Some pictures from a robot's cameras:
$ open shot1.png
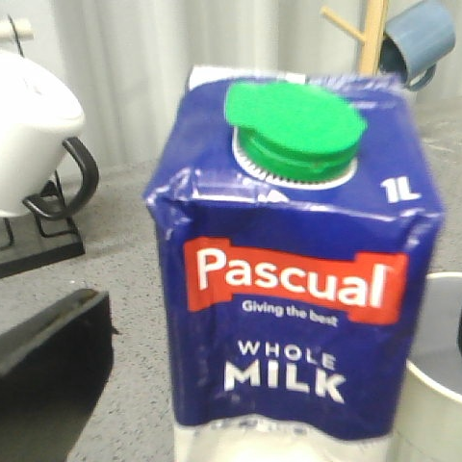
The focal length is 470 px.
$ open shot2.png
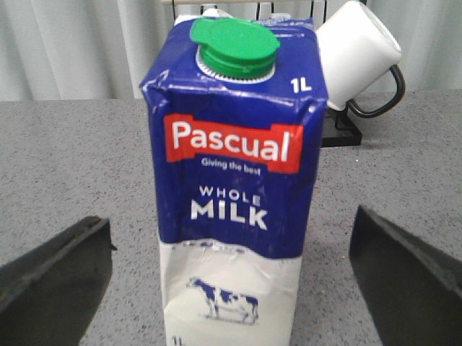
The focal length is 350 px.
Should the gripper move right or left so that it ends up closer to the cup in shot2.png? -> right
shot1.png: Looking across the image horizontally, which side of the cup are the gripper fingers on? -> right
